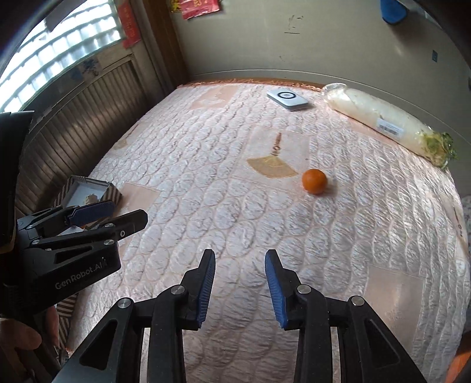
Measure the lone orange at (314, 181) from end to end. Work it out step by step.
Real span ~ 3.3 cm
Opposite edges: (314, 168), (314, 195)
Span in pixels = 195 - 168 = 27 px
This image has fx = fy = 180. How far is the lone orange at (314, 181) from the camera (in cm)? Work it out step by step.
Depth = focal length * real span / span in pixels = 180 * 3.3 / 27 = 22.0 cm
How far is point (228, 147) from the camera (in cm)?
29.2
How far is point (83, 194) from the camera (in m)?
0.30
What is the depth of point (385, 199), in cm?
19.3
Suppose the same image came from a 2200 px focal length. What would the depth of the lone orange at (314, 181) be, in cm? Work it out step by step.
Depth = focal length * real span / span in pixels = 2200 * 3.3 / 27 = 268.9 cm
